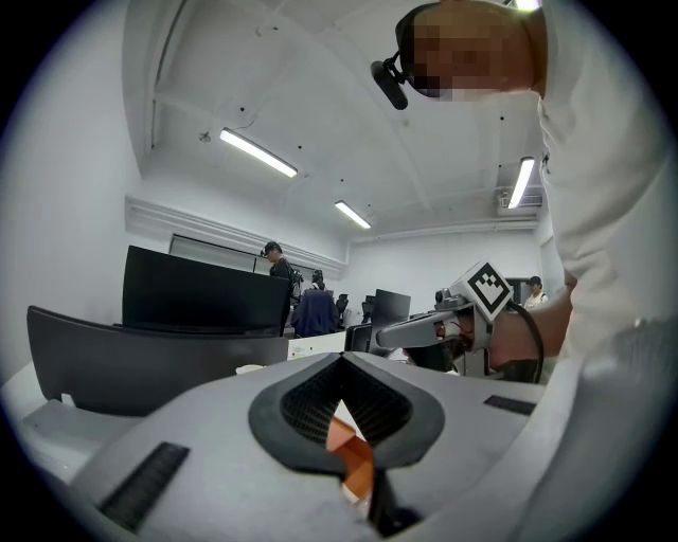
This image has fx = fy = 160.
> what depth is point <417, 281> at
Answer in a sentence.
The estimated depth of point <417, 281> from the camera is 359.8 cm.
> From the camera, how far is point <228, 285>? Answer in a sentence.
The depth of point <228, 285> is 52.3 cm.
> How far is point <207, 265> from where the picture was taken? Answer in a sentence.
Point <207, 265> has a depth from the camera of 45.8 cm.
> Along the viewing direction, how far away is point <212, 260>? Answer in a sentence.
Point <212, 260> appears at a camera distance of 272.0 cm.
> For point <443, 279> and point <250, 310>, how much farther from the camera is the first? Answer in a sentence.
Subtracting the depth of point <250, 310> from that of point <443, 279> gives 264.7 cm.
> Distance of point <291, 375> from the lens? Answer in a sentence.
Measured from the camera, point <291, 375> is 7.0 cm away.
